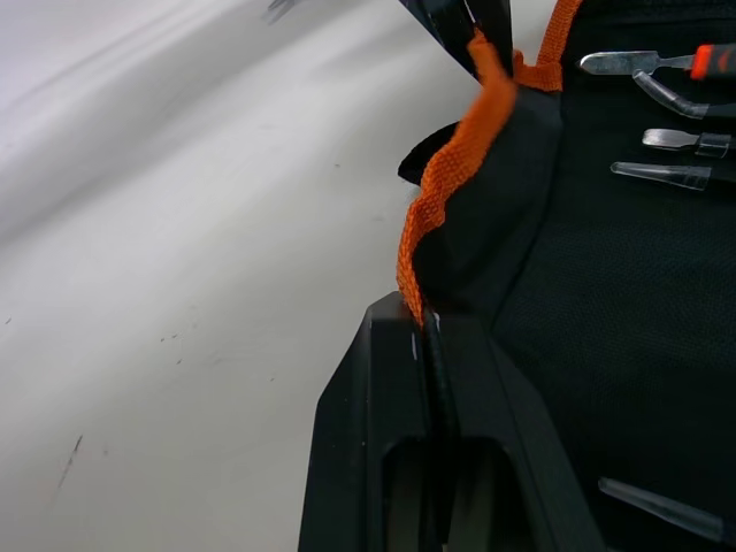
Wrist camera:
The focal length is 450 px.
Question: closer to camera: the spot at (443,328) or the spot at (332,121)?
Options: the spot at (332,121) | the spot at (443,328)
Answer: the spot at (443,328)

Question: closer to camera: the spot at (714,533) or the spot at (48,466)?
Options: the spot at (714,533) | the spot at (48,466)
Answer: the spot at (714,533)

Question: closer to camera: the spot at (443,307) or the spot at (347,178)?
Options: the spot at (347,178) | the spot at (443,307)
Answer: the spot at (443,307)

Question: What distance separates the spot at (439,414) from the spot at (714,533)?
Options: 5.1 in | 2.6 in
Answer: 2.6 in

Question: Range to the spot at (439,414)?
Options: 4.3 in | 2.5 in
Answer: 2.5 in

